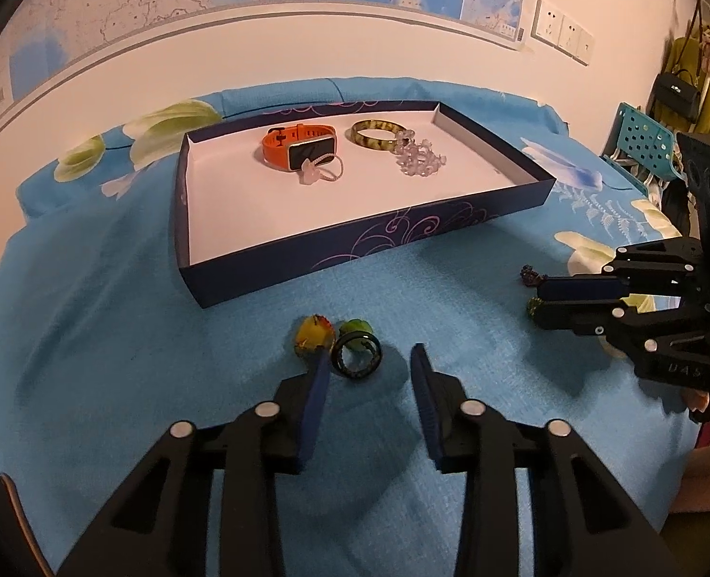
The surface at (150, 200) lies at roughly 19 cm from the camera.
The surface at (579, 195) lies at roughly 26 cm from the camera.
The surface at (400, 106) lies at roughly 29 cm from the camera.
The surface at (408, 93) lies at roughly 33 cm from the camera.
The surface at (119, 221) lies at roughly 18 cm from the camera.
